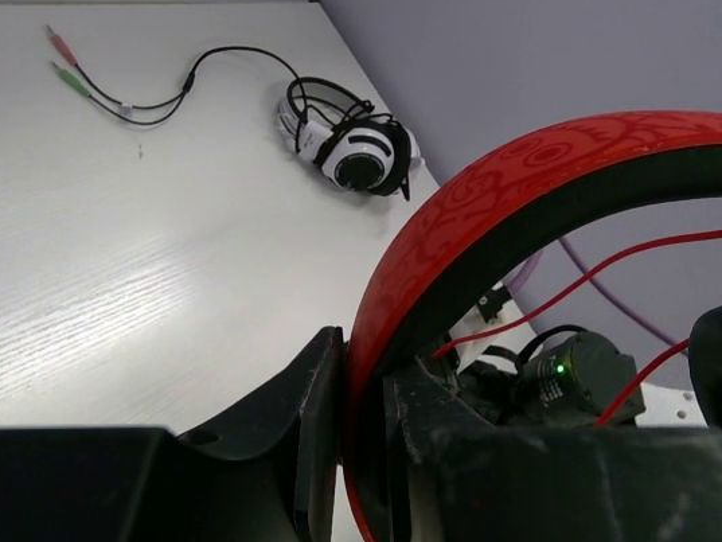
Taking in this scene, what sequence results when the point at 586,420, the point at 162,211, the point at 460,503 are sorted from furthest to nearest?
the point at 162,211 > the point at 586,420 > the point at 460,503

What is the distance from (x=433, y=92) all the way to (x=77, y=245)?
594 millimetres

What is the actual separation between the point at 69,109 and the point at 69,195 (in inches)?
4.01

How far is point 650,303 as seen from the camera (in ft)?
2.537

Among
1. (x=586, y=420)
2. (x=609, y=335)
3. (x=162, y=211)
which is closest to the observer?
(x=586, y=420)

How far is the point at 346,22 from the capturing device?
912 mm

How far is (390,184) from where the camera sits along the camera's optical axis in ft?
2.380

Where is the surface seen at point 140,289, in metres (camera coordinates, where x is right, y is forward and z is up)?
(-0.211, 0.510, -0.018)

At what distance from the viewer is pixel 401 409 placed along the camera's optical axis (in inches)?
3.40

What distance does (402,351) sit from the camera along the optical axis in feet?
0.360

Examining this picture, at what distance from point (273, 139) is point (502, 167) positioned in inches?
24.88

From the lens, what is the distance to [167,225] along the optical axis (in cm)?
55.6

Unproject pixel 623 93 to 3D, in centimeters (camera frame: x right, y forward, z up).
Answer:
(35.4, 69.7, 24.0)

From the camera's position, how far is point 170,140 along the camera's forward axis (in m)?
0.602

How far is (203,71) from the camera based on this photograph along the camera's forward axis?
0.677 metres

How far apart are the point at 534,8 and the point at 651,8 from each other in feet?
0.496

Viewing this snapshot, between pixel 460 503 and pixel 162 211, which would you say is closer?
pixel 460 503

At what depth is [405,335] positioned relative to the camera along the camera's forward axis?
107 mm

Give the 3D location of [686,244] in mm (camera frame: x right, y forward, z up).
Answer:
(455, 714, 38)

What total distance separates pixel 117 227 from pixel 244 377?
192 mm

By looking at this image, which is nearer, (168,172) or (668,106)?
(168,172)

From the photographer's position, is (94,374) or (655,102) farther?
(655,102)
